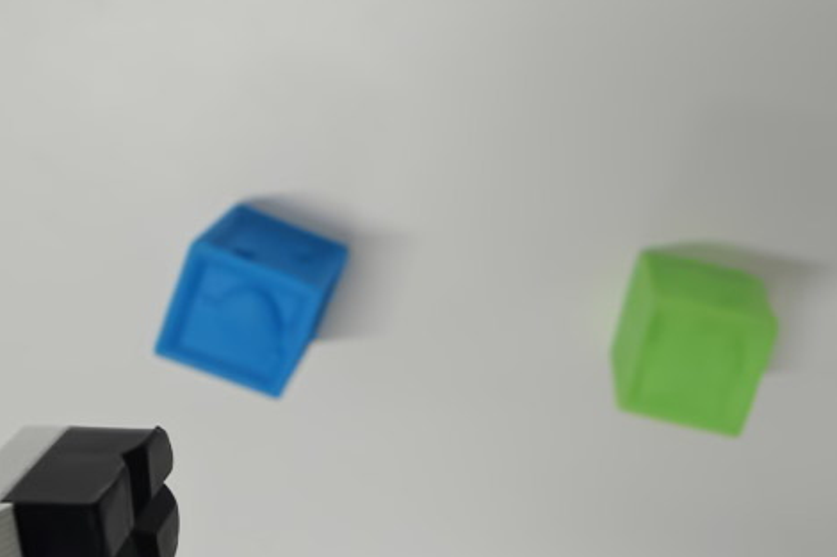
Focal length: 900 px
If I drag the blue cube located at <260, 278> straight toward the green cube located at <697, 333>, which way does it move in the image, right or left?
Right
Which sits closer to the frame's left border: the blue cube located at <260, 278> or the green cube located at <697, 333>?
The blue cube
